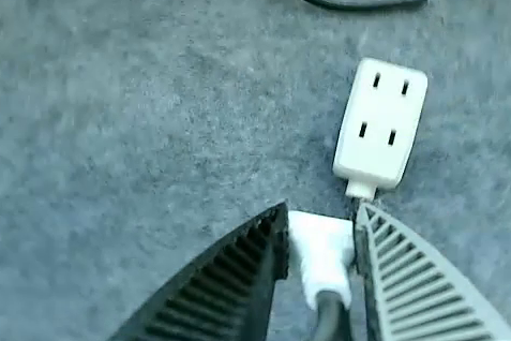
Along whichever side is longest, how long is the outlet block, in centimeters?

5.8 cm

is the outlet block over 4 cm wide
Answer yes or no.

no

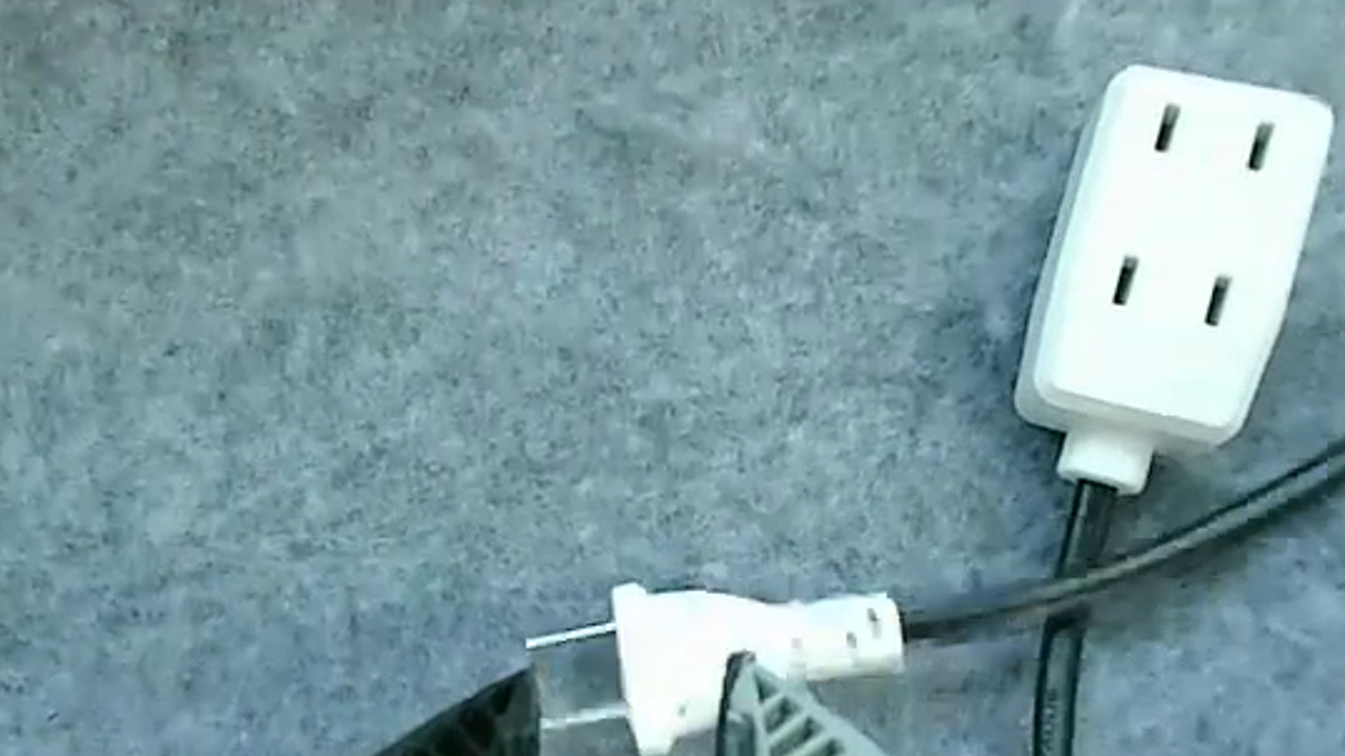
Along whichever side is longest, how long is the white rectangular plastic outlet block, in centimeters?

5.7 cm

